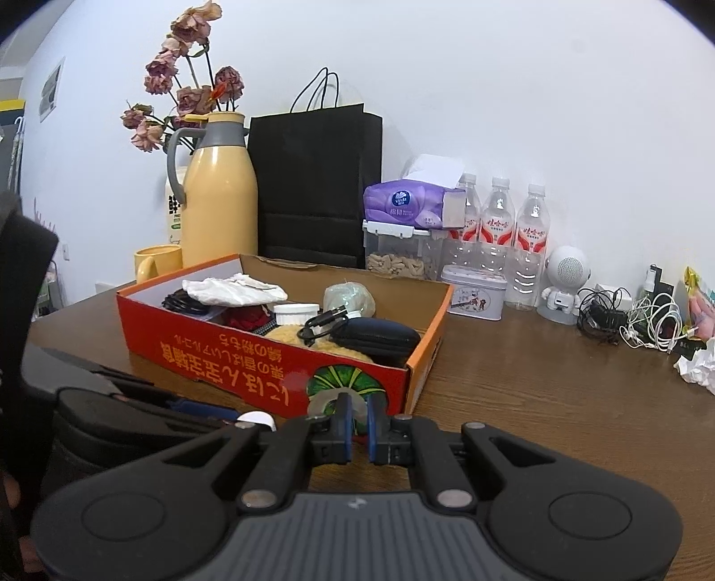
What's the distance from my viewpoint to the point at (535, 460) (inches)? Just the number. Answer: 2.7
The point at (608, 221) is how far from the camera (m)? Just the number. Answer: 0.475
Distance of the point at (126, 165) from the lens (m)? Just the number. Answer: 0.853
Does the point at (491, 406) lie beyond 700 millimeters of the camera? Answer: no
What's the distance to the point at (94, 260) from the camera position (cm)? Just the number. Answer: 108.1
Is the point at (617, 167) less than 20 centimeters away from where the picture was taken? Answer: no
